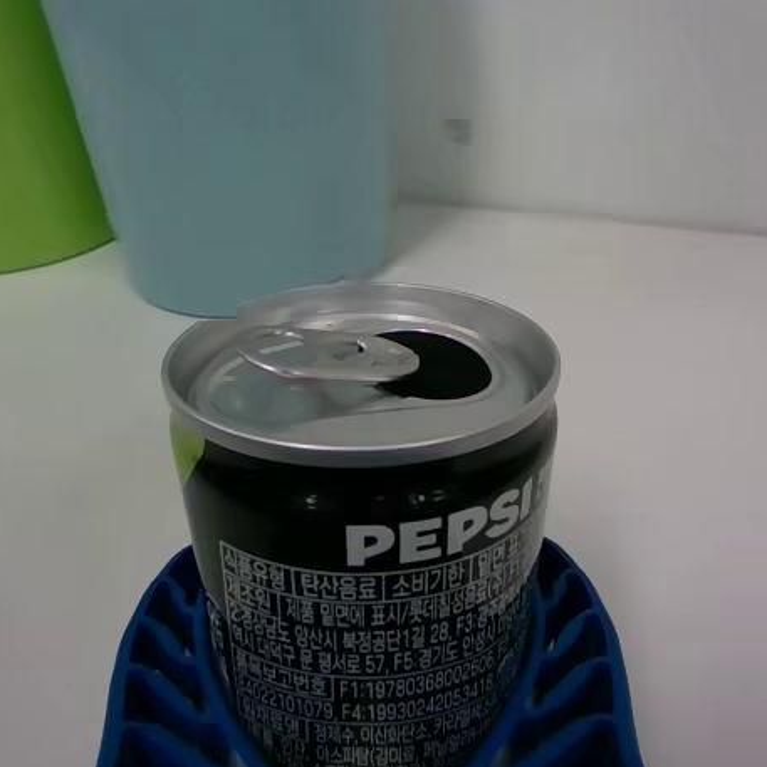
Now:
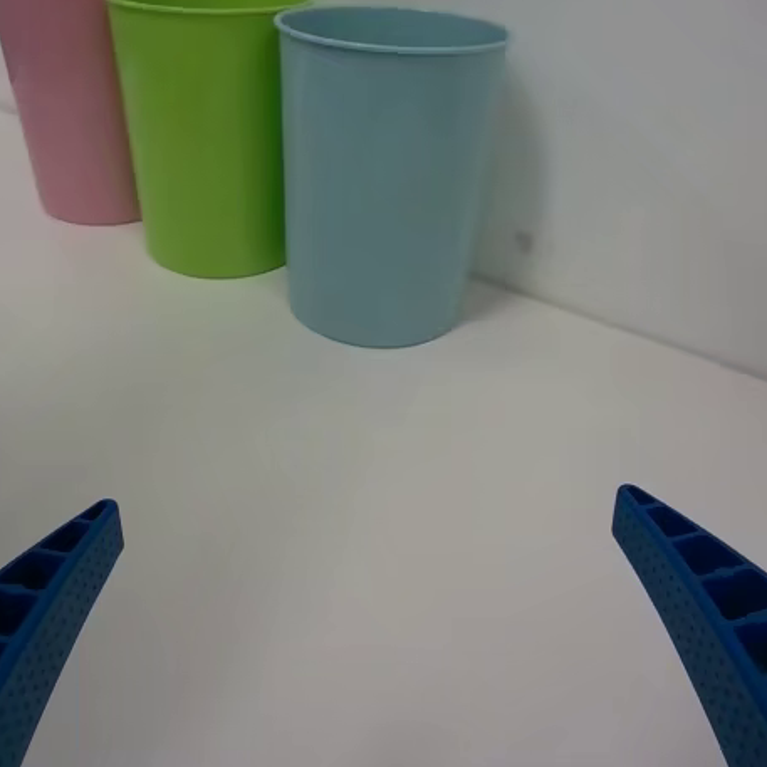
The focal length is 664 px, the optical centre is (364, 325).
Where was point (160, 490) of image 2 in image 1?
out of view
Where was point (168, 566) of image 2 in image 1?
out of view
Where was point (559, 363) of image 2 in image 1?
[552, 281]
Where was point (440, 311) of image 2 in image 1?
[358, 239]
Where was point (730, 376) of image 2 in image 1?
out of view
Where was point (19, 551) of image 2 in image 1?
out of view
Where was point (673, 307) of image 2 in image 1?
[687, 173]
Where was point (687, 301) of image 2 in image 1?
[706, 158]
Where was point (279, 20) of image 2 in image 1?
out of view
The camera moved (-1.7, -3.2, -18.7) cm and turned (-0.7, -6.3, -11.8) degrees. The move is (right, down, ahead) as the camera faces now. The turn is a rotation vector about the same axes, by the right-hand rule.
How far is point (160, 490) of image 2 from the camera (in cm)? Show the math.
In image 1: out of view, so can't triangulate
Estimated depth ~ 38.1 cm
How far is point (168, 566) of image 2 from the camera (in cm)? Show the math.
In image 1: out of view, so can't triangulate
Estimated depth ~ 34.0 cm
